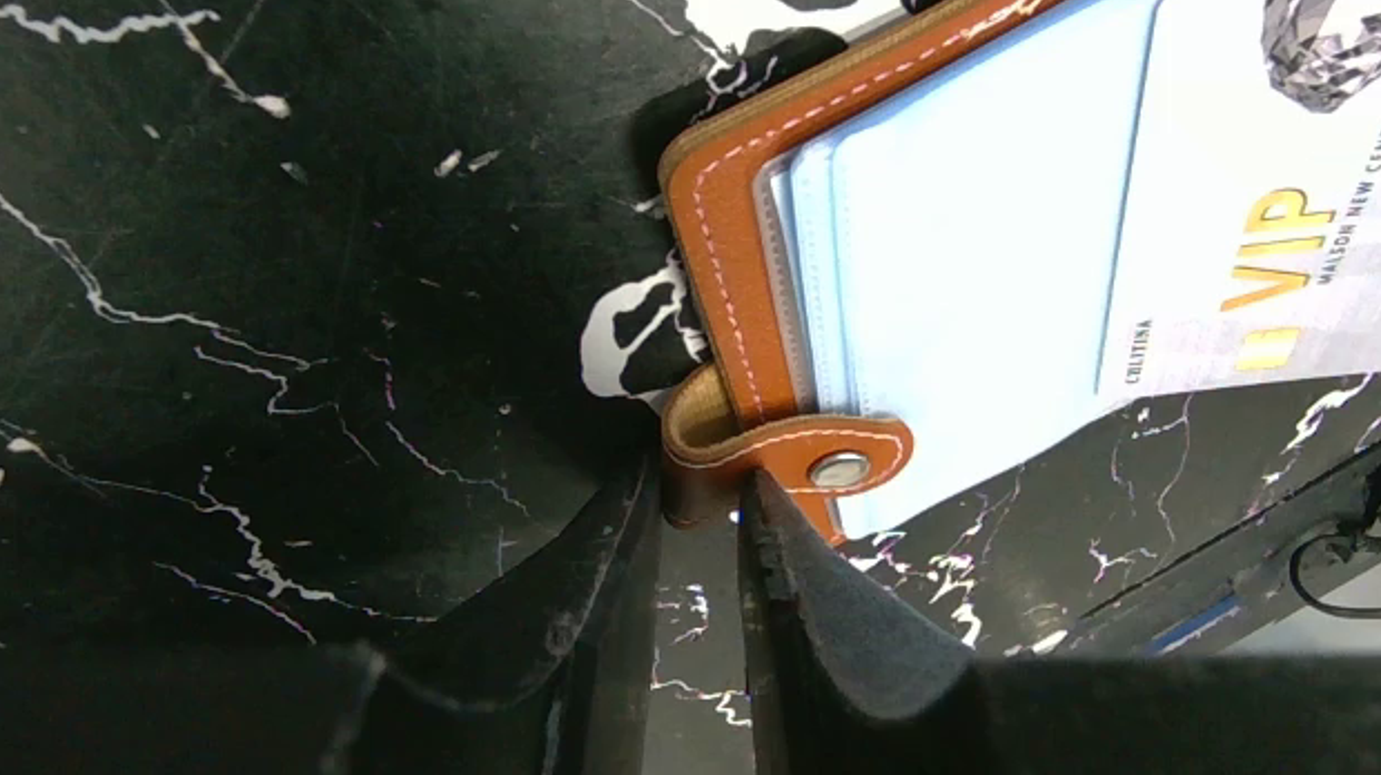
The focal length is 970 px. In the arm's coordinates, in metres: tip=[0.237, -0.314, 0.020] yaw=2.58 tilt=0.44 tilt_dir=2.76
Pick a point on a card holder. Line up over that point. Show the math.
Card holder: at (736, 424)
Where the gripper would land: (693, 471)
Gap right in the image ≈ 0.006 m
Gap up in the image ≈ 0.011 m
Image right, in the arm's axes = (cos(yaw), sin(yaw)) = (cos(2.58), sin(2.58)) = (-0.846, 0.533)
Image up, in the arm's axes = (-sin(yaw), cos(yaw)) = (-0.533, -0.846)
Move = gap right × image right + gap up × image up = 0.006 × (-0.846, 0.533) + 0.011 × (-0.533, -0.846) = (-0.011, -0.006) m
New position = tip + move = (0.237, -0.314) + (-0.011, -0.006) = (0.226, -0.320) m
Distance to move = √((-0.011)² + (-0.006)²) = 0.013 m
Lined up before the move (within 0.02 m)? 0.013 < 0.02, so yes
